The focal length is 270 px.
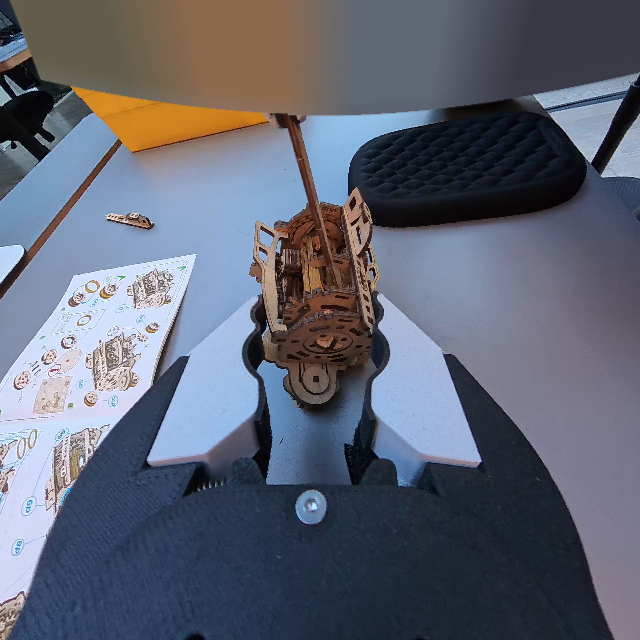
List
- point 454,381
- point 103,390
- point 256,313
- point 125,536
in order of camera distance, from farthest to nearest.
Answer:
point 103,390 > point 256,313 > point 454,381 > point 125,536

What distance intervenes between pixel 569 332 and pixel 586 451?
66 millimetres

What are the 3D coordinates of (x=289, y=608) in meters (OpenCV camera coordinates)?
(-0.005, 0.042, 0.039)

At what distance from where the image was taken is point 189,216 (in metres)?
0.302

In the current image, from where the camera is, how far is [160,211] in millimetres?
319

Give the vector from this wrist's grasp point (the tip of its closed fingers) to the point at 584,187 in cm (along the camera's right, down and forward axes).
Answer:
(20.9, -9.0, 5.9)

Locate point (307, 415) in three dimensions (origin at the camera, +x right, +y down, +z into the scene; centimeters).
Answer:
(-0.8, 5.8, 16.4)

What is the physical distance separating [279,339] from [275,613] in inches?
3.63

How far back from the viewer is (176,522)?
0.048 m

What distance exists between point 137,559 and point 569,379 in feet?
0.641

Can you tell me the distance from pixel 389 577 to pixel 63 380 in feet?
0.878

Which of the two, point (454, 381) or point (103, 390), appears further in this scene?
point (103, 390)

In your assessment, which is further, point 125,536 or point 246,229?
point 246,229

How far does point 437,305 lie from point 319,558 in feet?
0.558

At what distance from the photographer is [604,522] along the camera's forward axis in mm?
116

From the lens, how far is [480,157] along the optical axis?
8.97 inches

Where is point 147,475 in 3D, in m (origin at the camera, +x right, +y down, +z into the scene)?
(-0.038, 0.034, 0.059)

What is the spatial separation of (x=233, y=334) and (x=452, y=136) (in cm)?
27.8

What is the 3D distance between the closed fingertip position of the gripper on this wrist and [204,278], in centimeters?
14.2

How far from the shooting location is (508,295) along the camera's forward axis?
0.179m

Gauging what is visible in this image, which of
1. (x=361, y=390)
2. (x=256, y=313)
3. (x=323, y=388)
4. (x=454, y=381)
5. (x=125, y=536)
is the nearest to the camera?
(x=125, y=536)

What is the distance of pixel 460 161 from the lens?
22.9cm

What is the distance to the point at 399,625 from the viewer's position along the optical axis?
0.124 feet

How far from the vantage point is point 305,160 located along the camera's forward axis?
0.110 meters

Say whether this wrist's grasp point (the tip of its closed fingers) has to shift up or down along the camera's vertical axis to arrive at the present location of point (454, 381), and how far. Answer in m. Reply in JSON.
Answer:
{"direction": "down", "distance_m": 0.033}

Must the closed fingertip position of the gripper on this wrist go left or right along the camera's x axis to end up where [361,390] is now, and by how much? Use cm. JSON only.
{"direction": "right", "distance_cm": 2.6}
